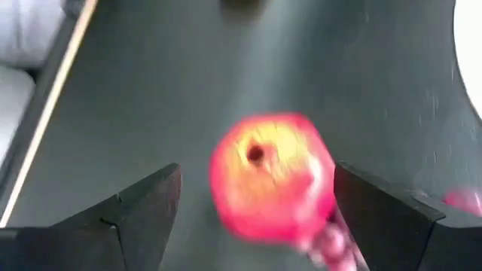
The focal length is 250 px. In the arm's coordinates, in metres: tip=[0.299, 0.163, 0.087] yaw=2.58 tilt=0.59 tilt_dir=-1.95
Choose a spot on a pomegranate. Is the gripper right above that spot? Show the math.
Pomegranate: at (271, 177)
Going straight down, the gripper lands at: (264, 178)
Error right in the picture ≈ 0.003 m
Error up in the picture ≈ 0.001 m
Picture right, in the arm's axes = (cos(yaw), sin(yaw)) = (cos(2.58), sin(2.58)) = (-0.846, 0.533)
Picture up, in the arm's axes = (-sin(yaw), cos(yaw)) = (-0.533, -0.846)
Move = error right * picture right + error up * picture up = 0.003 * (-0.846, 0.533) + 0.001 * (-0.533, -0.846) = (-0.003, 0.001) m
Target = tip + move = (0.299, 0.163) + (-0.003, 0.001) = (0.296, 0.164) m
Distance to move = sqrt((-0.003)^2 + 0.001^2) = 0.003 m
Lined up (within 0.02 m)? 0.003 < 0.02, so yes
